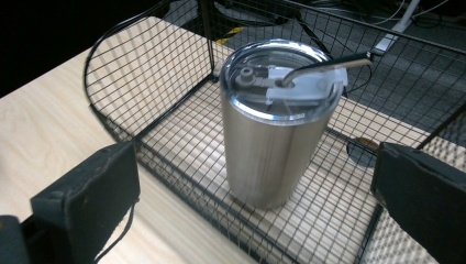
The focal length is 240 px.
Sweeping your eyes across from the right edge, would the bent metal straw be seen before or after the midpoint? Return JSON.
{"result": "before"}
With col = 1 - int(2 * x / width), which index would the bent metal straw get, column 0 or column 1? Return JSON.
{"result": "column 0"}
